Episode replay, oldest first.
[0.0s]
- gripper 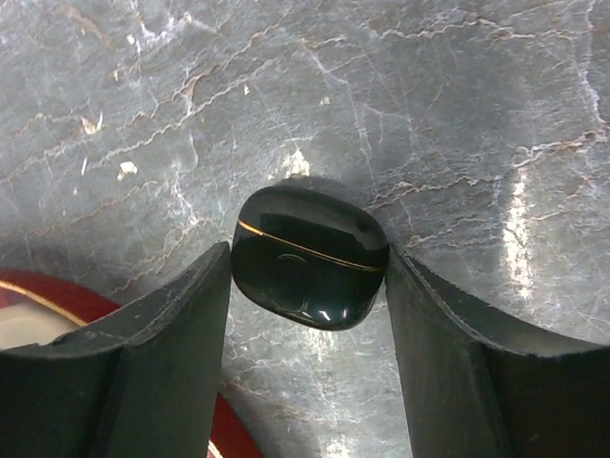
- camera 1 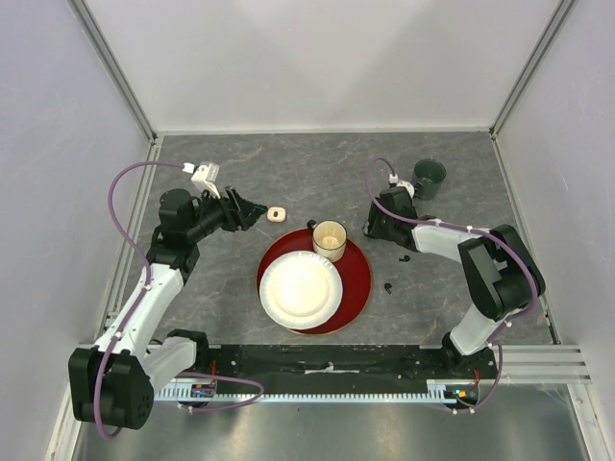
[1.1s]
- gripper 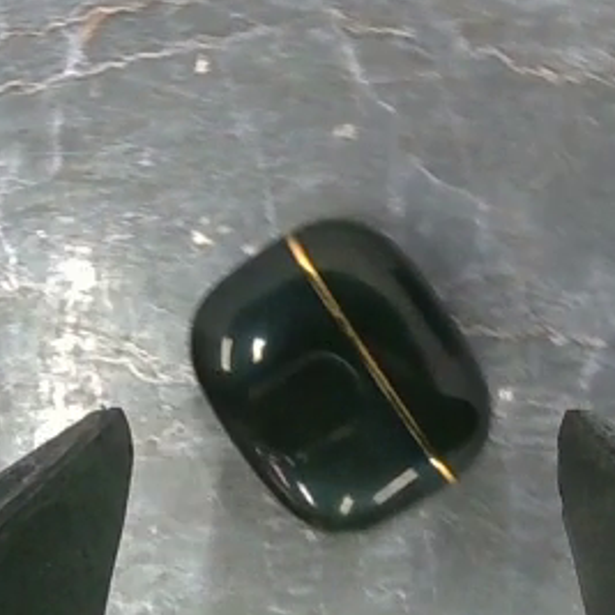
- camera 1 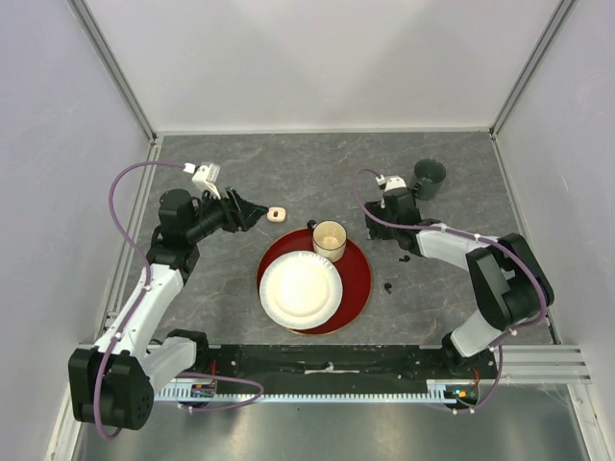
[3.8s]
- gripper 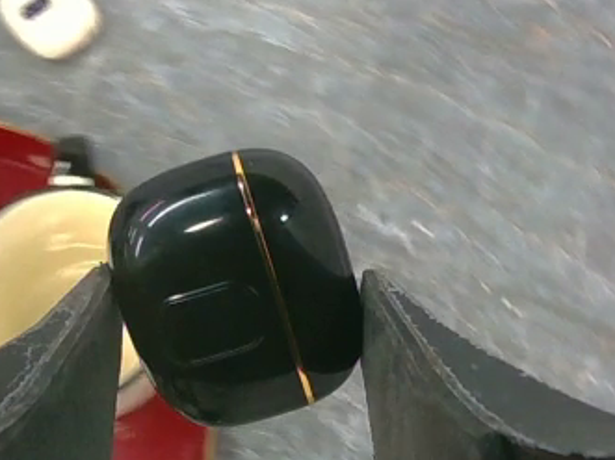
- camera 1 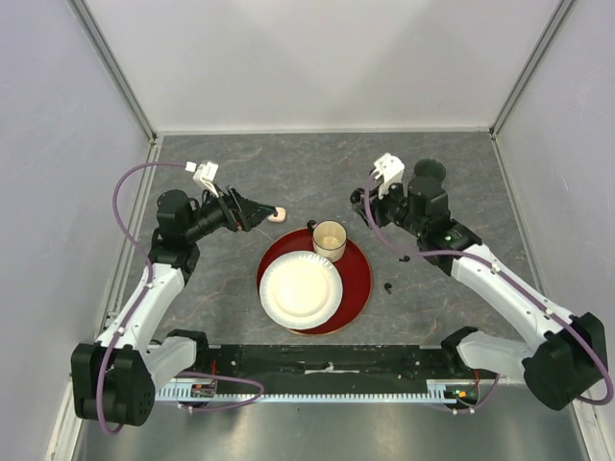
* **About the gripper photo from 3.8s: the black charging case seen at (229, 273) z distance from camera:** 0.131 m
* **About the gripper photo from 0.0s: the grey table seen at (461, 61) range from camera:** 0.135 m
